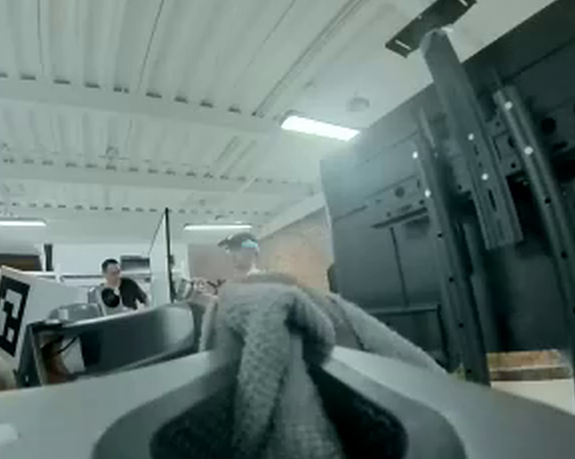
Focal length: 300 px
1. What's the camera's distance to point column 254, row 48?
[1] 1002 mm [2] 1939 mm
2
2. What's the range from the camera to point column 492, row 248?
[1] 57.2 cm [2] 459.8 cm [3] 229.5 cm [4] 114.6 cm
1
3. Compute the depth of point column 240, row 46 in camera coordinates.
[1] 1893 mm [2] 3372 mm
1
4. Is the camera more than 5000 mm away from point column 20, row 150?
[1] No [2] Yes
1
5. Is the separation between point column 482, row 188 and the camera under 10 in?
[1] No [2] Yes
1
